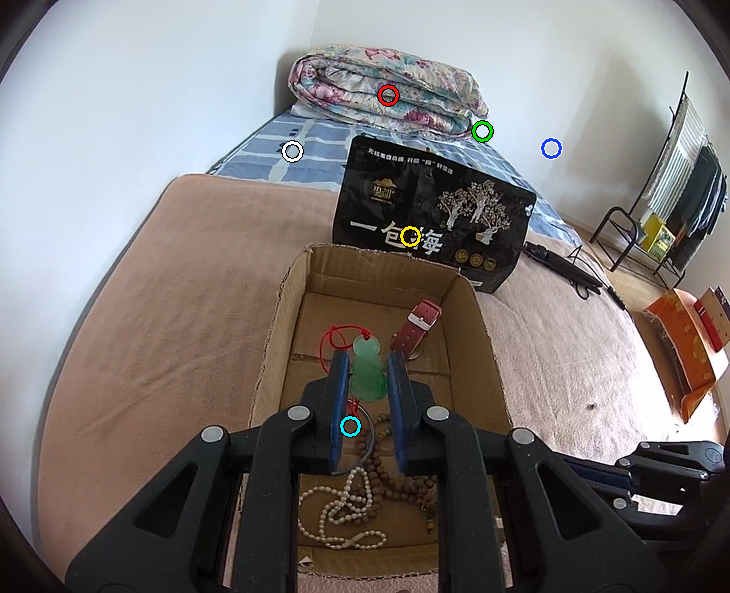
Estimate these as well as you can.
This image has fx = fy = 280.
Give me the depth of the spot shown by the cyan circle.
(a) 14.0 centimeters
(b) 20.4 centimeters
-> (b)
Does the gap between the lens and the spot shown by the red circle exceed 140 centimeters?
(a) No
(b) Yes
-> (a)
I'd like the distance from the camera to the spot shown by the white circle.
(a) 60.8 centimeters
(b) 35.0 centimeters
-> (a)
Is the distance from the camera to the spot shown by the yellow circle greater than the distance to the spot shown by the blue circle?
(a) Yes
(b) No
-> (b)
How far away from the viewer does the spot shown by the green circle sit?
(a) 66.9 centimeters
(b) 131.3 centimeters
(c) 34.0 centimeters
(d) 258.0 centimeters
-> (b)
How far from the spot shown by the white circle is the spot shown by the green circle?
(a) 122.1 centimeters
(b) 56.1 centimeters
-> (a)
